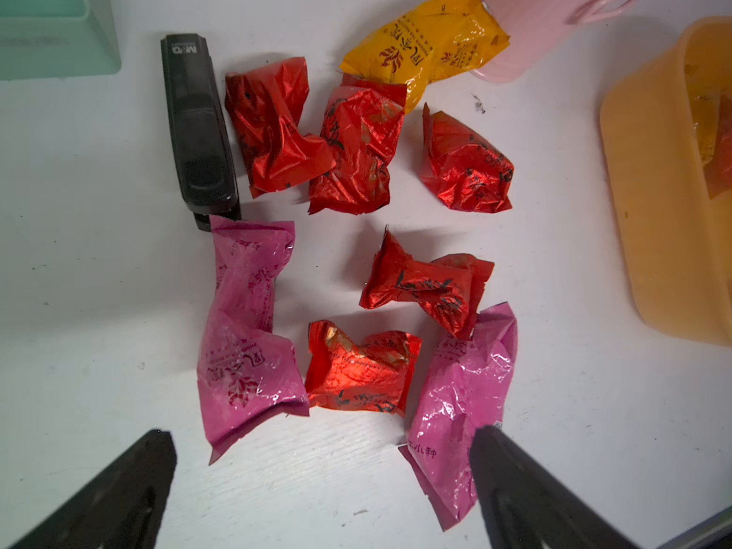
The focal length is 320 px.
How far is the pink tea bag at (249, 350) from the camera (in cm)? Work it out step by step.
Physical span ≈ 10.4 cm
Edges: (238, 221), (256, 425)
Span in the image = √((256 − 238)² + (425 − 221)²) = 205 px
Distance = focal length × physical span ÷ span in the image = 320 × 10.4 ÷ 205 = 16.2 cm
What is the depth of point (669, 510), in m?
0.278
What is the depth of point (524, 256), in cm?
26.2
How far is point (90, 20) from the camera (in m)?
0.164
